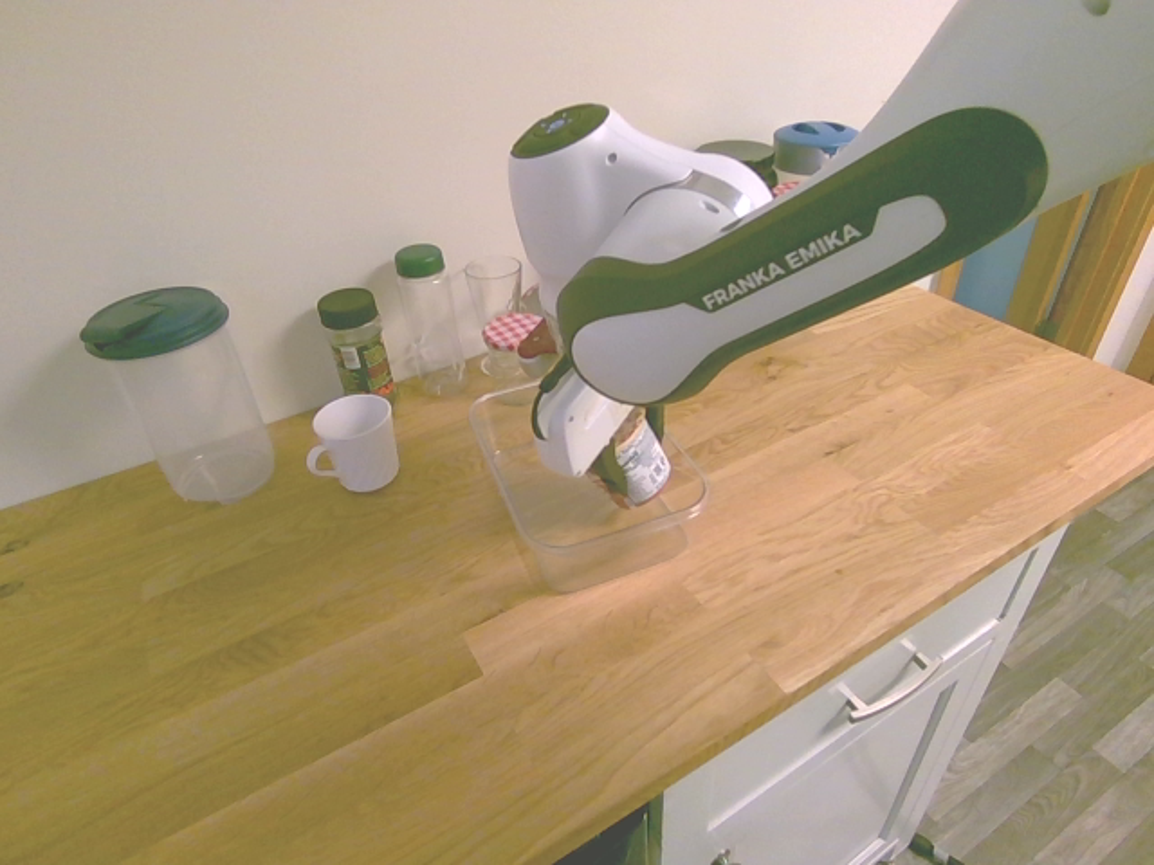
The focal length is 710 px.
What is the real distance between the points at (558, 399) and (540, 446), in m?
0.05
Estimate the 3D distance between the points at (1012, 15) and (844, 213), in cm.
8.8
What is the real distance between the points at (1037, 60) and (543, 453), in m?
0.40
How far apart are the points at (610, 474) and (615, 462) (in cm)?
2.3
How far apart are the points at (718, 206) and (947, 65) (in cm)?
15.2
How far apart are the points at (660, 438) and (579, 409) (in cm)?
18.1
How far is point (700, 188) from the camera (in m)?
0.42
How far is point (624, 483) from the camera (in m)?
0.67
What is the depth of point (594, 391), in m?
0.56
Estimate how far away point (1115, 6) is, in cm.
24.7
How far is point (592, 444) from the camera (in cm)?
58.0
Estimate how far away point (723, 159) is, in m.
0.44
